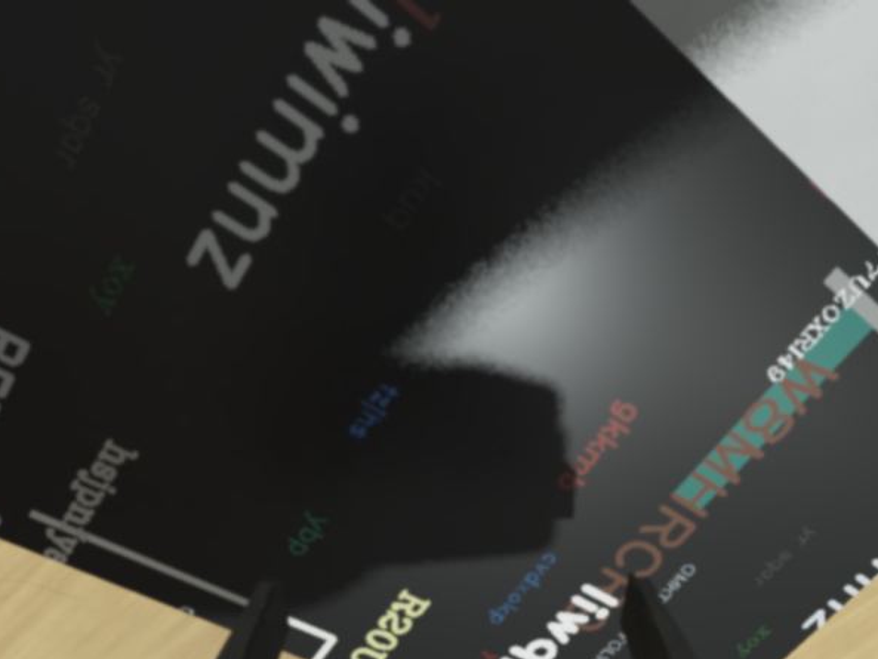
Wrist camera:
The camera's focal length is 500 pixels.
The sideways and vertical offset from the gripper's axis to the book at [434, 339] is 0.4 centimetres to the left and 4.1 centimetres up.
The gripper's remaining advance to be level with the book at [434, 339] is 2.7 centimetres.
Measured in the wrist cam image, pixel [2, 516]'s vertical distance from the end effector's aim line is 0.6 centimetres up.
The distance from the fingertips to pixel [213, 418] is 6.0 centimetres.
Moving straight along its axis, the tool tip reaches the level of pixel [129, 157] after 2.6 centimetres.
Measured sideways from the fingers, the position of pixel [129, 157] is 5.5 centimetres to the left.
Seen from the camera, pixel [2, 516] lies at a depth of 10.4 centimetres.
